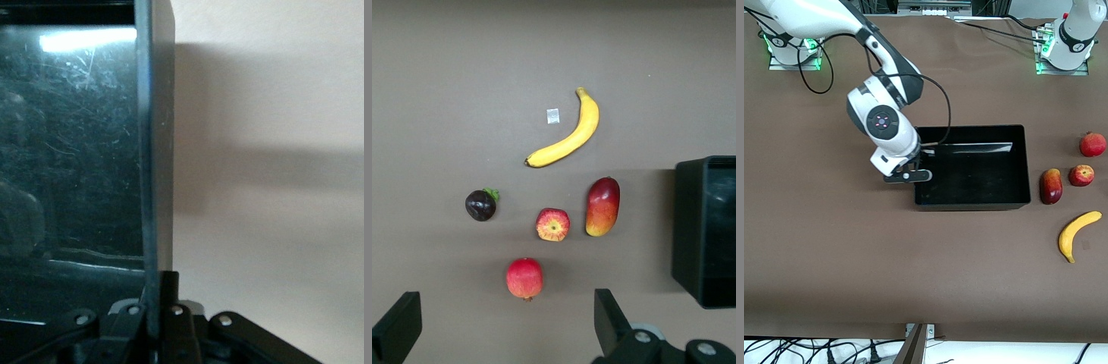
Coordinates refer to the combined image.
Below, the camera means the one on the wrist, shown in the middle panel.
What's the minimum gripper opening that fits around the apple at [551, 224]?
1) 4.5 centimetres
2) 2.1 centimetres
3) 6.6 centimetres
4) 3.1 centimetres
3
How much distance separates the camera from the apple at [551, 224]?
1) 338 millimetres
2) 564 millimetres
2
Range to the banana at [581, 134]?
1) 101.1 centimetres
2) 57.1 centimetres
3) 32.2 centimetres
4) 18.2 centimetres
2
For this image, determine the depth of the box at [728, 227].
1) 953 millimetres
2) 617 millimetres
2
